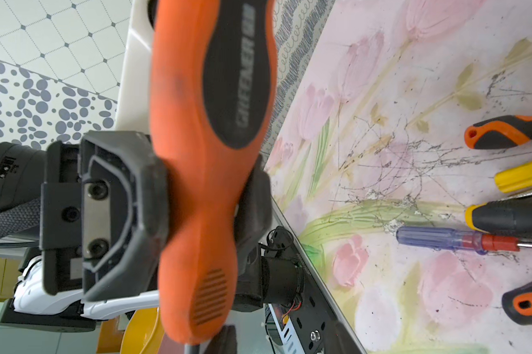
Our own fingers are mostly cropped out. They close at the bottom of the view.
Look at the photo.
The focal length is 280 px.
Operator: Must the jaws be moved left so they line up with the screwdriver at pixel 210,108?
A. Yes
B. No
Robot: A.
